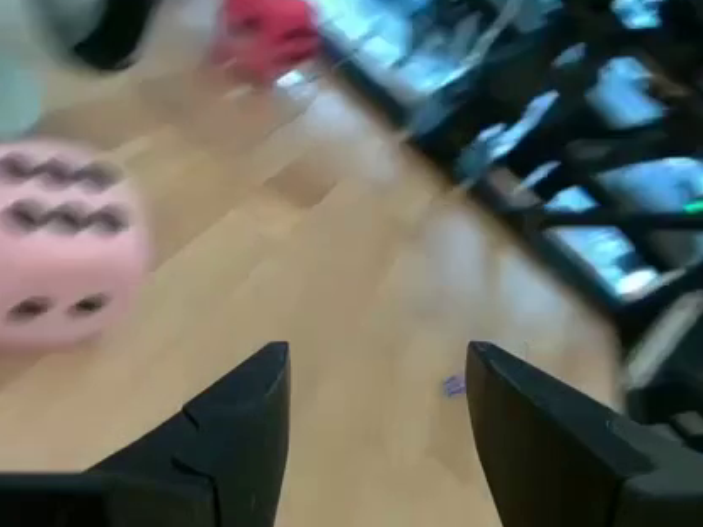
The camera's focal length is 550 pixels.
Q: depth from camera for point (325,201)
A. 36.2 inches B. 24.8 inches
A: B.
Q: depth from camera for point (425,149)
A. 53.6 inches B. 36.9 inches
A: B.
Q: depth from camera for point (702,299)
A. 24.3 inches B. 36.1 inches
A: B.
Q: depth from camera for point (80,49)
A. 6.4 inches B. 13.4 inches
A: B.
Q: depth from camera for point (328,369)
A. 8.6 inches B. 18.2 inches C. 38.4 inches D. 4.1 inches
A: B.
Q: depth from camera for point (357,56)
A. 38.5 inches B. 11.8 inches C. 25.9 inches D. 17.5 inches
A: A.
